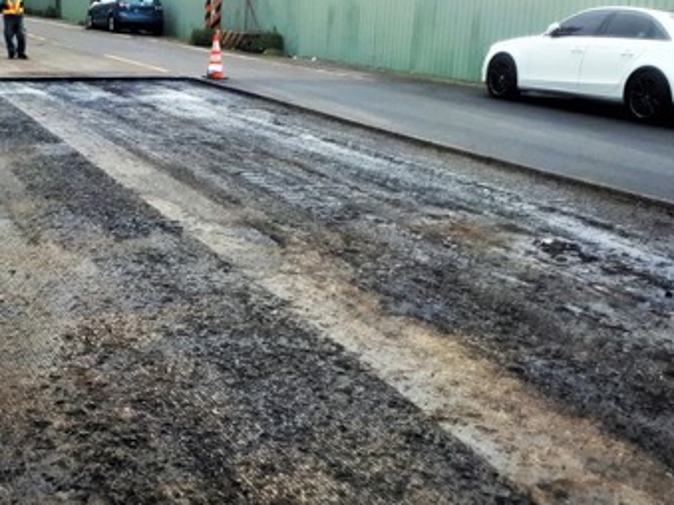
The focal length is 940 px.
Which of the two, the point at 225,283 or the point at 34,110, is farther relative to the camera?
the point at 34,110

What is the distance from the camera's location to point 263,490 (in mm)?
2899

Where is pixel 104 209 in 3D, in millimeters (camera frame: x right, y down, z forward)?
(-1580, -291, 6311)

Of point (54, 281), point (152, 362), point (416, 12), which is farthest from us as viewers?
point (416, 12)

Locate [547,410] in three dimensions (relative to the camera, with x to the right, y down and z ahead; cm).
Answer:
(78, 58, 354)

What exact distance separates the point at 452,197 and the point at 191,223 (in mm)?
2136

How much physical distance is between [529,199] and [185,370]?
13.7 ft

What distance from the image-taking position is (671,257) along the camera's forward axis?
578 cm

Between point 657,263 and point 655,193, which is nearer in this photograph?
point 657,263

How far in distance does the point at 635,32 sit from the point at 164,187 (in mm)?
8157

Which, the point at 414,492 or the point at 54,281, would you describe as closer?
the point at 414,492

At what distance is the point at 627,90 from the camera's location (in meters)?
12.8

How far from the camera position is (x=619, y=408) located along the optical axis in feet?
11.8

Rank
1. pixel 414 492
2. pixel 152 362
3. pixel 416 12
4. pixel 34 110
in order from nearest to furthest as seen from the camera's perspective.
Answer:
pixel 414 492
pixel 152 362
pixel 34 110
pixel 416 12

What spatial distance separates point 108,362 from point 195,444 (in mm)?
797

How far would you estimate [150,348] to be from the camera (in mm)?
3945

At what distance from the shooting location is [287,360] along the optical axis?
3.88m

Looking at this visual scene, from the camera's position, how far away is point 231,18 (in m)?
28.0

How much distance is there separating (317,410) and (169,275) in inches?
69.3

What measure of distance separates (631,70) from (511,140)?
3155 millimetres

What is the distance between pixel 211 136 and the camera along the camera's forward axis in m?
9.60

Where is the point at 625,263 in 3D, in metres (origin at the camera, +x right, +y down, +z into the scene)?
(1.68, 0.06, 5.58)

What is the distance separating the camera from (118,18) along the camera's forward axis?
3140 centimetres
